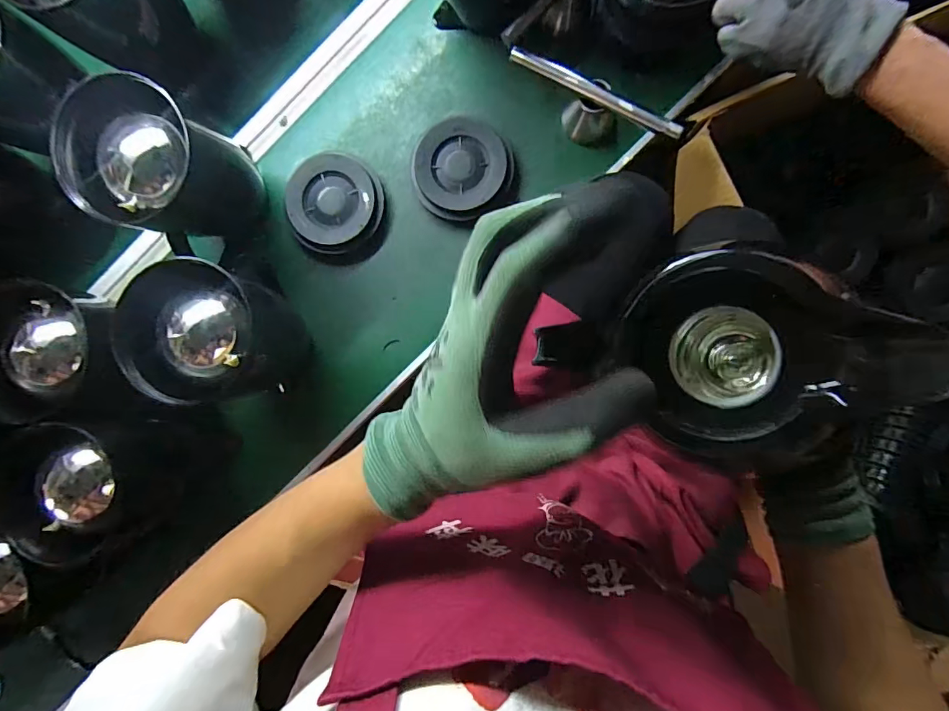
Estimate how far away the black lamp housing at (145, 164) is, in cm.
49.8
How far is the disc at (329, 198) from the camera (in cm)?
58.0
